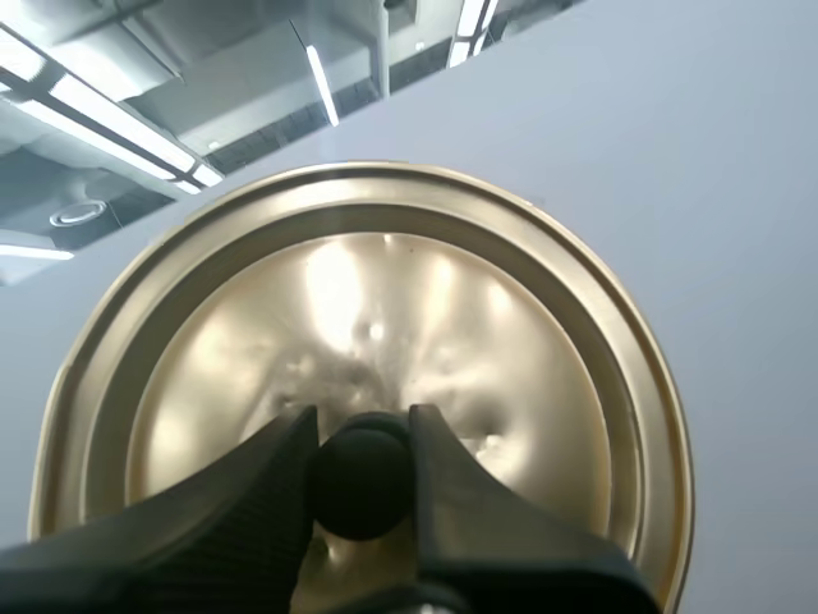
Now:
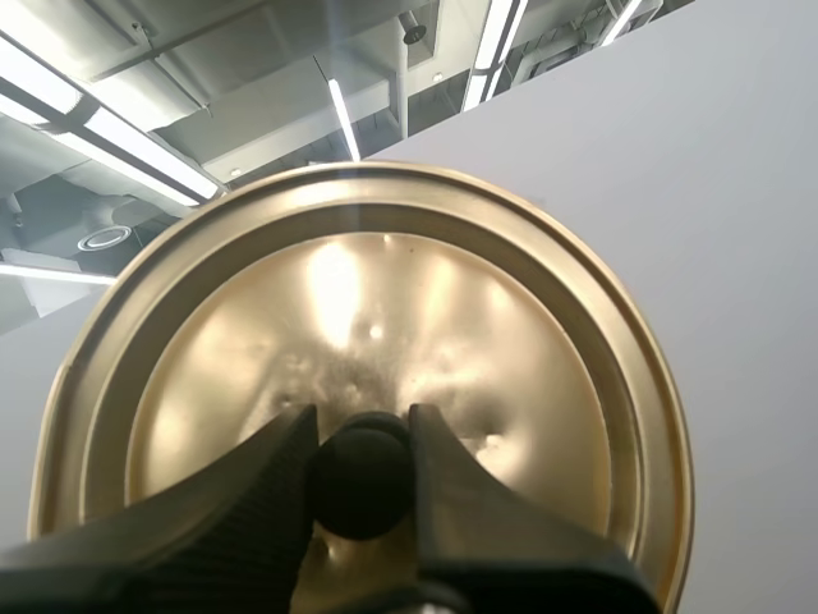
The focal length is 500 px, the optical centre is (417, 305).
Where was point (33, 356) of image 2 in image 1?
out of view
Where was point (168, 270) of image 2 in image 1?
moved
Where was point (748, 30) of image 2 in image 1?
out of view
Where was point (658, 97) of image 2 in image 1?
out of view
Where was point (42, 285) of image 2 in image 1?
out of view
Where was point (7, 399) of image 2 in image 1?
out of view
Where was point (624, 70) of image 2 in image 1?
out of view
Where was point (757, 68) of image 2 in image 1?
out of view
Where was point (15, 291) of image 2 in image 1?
out of view
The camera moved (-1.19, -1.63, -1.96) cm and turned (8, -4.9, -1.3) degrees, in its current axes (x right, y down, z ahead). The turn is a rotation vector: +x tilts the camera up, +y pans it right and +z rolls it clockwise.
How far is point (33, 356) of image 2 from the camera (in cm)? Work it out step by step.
In image 1: out of view, so can't triangulate
Depth ≈ 34.7 cm
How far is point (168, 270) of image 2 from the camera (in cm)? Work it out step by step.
In image 1: it moved, so can't triangulate
Depth ≈ 14.0 cm
